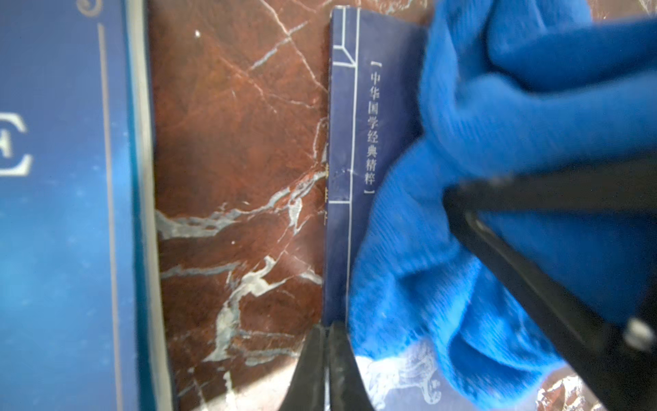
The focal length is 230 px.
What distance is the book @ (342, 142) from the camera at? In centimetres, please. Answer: 9.6 cm.
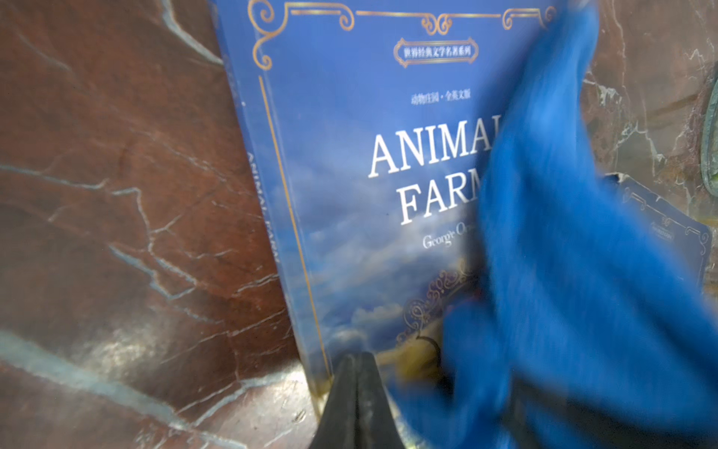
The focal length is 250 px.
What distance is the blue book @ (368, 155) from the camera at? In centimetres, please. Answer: 9.6 cm.
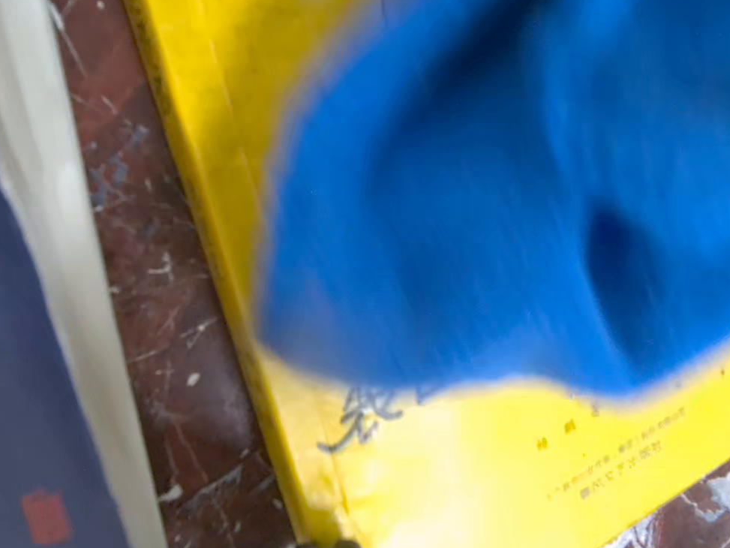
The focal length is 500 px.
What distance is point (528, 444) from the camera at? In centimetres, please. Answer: 11.5 cm.
